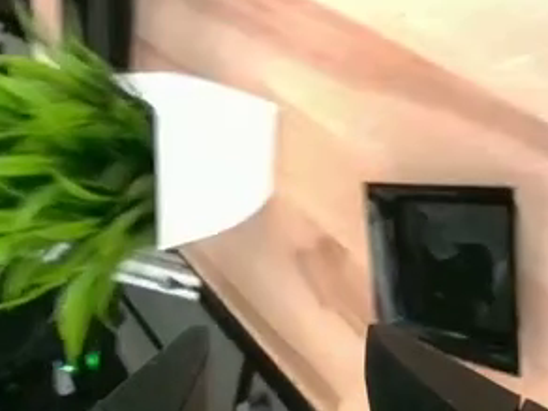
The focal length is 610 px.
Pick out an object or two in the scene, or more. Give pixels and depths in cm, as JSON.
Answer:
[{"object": "plate", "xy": [445, 276], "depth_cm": 21.7}, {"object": "white pot", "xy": [209, 156], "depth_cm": 26.7}]

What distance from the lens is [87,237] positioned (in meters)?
0.234

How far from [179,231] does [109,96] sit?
66mm

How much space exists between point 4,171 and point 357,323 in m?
0.162

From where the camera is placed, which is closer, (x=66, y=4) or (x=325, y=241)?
(x=325, y=241)

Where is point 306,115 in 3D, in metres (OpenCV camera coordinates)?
(0.014, -0.040, 0.278)

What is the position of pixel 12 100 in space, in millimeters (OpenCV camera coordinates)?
(-99, -40, 229)

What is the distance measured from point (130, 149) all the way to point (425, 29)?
117mm

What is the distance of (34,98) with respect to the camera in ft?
0.741

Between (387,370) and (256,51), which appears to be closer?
(387,370)

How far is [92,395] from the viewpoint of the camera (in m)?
0.575

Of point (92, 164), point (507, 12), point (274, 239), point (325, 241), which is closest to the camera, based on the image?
point (507, 12)

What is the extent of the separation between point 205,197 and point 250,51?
79mm

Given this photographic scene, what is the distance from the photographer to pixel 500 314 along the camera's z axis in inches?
7.97

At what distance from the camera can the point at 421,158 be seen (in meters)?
0.231

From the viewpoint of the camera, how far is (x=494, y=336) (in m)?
0.205

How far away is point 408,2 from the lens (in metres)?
0.224

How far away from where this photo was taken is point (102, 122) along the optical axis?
0.232 meters
